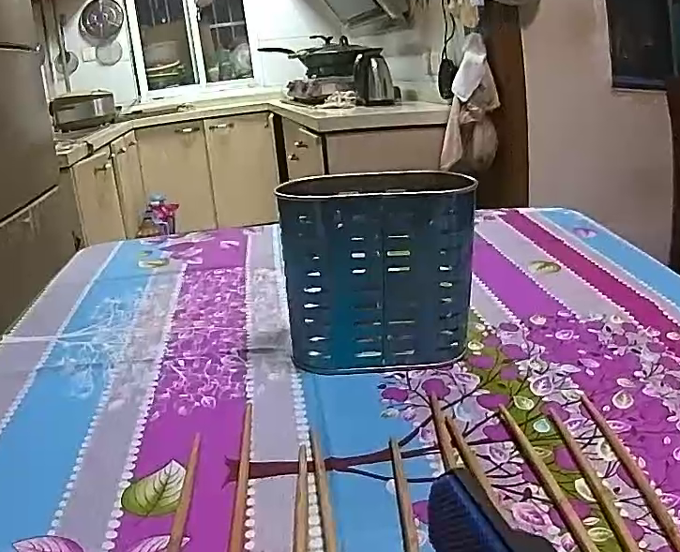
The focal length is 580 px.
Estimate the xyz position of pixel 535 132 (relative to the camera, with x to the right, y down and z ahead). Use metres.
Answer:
(0.606, -0.426, 1.645)

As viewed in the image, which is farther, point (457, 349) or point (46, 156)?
point (46, 156)

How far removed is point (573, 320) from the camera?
0.53m

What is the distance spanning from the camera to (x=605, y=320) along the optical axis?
1.707 feet

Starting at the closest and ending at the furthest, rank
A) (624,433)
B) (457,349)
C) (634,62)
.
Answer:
1. (624,433)
2. (457,349)
3. (634,62)

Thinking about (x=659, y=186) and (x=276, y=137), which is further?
(x=276, y=137)

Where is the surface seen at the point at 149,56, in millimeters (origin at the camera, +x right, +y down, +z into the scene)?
(-1161, -1438, 3392)

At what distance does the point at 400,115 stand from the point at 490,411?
158.3 centimetres

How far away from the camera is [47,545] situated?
27.3 cm

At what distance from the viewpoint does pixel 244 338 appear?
517 millimetres

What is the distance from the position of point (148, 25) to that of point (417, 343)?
11.641 ft

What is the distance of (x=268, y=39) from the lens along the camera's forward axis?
3.50 meters

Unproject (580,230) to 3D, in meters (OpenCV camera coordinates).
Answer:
(0.354, -0.068, 0.789)

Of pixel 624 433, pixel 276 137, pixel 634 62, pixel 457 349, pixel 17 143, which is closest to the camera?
pixel 624 433

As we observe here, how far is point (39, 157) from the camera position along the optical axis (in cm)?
116.7

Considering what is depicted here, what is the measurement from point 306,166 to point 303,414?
1.89m

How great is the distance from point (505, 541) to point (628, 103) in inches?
78.21

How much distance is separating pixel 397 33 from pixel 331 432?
2452mm

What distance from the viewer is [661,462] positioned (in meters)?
0.33

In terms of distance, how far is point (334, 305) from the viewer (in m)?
0.44

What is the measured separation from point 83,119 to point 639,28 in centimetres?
267.5

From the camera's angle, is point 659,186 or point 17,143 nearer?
point 17,143

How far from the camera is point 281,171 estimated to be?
3142mm
